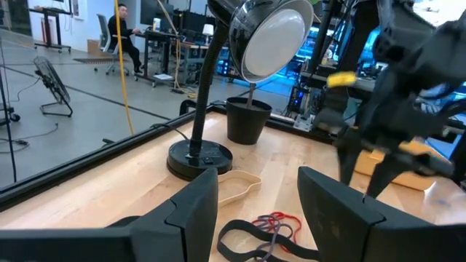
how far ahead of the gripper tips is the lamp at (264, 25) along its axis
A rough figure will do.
Approx. 21 centimetres.
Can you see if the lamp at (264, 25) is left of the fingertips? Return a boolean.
False
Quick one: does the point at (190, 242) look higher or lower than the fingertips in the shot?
Lower.
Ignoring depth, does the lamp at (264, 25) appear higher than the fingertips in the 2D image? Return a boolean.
True.
